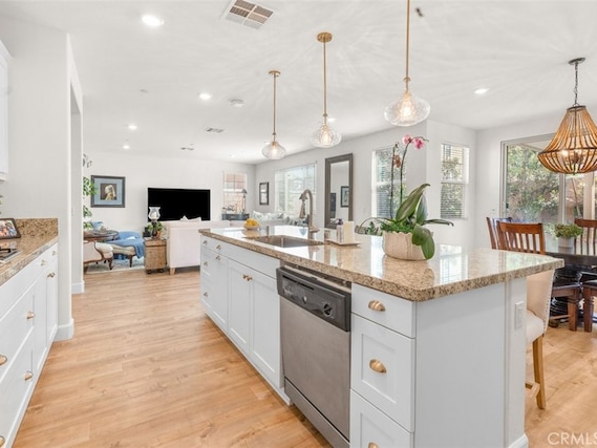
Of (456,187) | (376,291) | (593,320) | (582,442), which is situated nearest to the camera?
(376,291)

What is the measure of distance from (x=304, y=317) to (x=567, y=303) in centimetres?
307

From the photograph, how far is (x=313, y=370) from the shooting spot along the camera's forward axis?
1.61 m

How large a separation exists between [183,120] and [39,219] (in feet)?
10.2

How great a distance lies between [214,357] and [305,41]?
260 cm

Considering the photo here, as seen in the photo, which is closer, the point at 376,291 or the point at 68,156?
the point at 376,291

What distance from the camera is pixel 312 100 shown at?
14.3ft

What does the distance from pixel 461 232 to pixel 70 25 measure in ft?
18.8

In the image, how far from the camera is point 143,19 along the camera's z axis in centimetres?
253

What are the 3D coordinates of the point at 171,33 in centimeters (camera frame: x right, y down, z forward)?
(-100, -151, 272)

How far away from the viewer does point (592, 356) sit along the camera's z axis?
251 cm

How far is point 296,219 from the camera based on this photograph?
25.8 feet

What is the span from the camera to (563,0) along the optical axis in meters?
2.24

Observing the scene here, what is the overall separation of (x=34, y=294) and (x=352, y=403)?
1803 millimetres

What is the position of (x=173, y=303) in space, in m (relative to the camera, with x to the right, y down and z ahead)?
(-1.41, 0.90, 3.89)

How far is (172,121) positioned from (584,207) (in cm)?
612

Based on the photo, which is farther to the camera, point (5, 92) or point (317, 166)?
point (317, 166)

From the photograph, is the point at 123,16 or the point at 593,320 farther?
the point at 593,320

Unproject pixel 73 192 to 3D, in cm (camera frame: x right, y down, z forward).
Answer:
(-265, -37, 409)

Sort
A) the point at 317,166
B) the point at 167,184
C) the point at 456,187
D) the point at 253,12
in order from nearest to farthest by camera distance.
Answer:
the point at 253,12, the point at 456,187, the point at 317,166, the point at 167,184

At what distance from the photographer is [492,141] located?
18.2ft

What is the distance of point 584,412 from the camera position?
1840 millimetres

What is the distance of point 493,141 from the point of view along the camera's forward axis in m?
5.54
